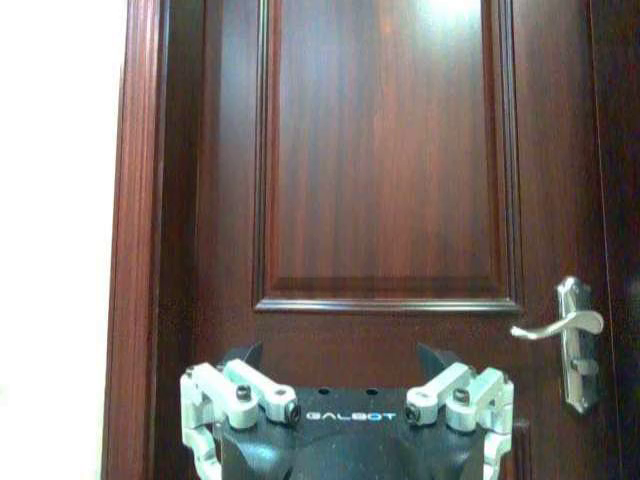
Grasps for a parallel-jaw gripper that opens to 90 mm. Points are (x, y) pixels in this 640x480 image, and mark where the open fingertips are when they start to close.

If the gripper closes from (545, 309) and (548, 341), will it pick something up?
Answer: Yes

